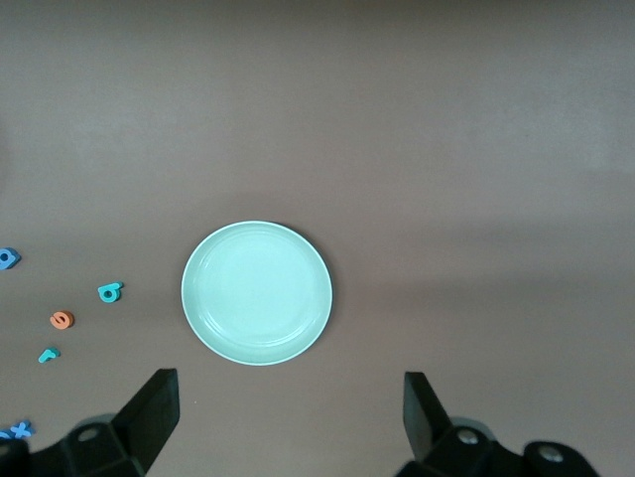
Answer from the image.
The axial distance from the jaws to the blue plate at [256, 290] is 0.358 m.
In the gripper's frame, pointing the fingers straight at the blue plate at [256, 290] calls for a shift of 0.072 m to the left and 0.051 m down.
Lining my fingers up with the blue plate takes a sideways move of 0.072 m to the left.
